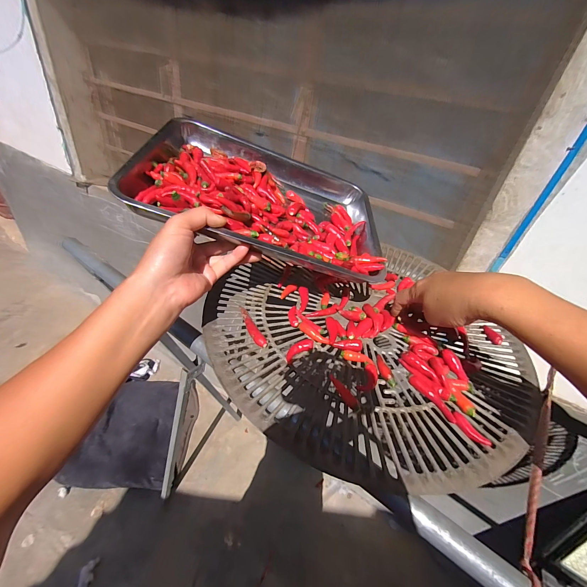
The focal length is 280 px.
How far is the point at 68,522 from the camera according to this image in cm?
118.2

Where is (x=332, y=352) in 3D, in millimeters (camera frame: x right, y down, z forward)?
(50, 76, 360)

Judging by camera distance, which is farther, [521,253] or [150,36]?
[150,36]

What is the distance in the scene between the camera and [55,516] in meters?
1.18

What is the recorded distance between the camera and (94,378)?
23.5 centimetres

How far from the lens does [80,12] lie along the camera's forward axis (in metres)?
1.07

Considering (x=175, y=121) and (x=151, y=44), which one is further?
(x=151, y=44)

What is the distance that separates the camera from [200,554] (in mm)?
1139

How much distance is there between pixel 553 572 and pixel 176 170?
4.575ft

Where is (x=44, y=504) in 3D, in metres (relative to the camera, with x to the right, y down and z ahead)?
(-1.049, 0.889, 1.189)

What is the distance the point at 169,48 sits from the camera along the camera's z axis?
38.66 inches

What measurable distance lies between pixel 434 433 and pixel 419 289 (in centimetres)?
15.5

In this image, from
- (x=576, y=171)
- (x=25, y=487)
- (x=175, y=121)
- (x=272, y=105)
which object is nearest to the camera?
(x=25, y=487)

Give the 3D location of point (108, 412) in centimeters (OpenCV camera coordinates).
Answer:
(-100.1, 64.3, 152.3)

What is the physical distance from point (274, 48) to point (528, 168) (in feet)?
2.29

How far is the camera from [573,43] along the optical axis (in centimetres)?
46.4

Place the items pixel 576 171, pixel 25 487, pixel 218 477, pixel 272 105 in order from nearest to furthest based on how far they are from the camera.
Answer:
pixel 25 487 < pixel 576 171 < pixel 272 105 < pixel 218 477

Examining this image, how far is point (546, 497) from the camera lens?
846 mm

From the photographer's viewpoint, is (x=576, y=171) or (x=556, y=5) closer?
(x=556, y=5)

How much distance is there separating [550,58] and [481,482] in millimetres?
677

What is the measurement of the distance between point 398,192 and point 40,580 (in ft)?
6.15

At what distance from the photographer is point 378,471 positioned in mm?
254

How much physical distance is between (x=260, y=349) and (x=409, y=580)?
1.44 meters
